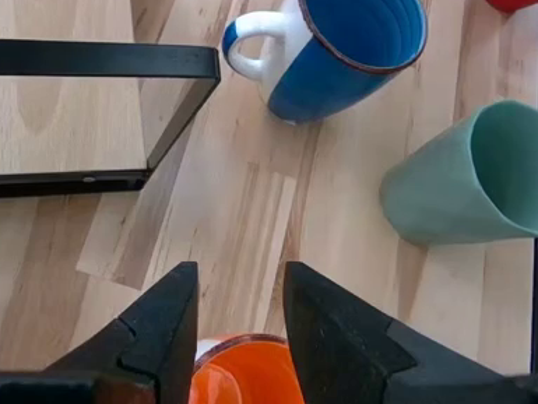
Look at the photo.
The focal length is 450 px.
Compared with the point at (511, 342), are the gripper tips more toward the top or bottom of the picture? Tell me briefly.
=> The gripper tips are nearer the top of the picture than the point at (511, 342).
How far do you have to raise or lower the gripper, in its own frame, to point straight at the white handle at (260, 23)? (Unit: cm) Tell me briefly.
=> You'd move 6.5 centimeters up.
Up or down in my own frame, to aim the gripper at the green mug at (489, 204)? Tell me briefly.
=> Move down.
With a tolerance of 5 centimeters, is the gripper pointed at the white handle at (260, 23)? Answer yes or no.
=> no
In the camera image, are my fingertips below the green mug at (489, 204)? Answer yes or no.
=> Yes.
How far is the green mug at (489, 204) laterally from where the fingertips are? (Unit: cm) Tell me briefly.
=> Close to 15.7 centimeters to the right.
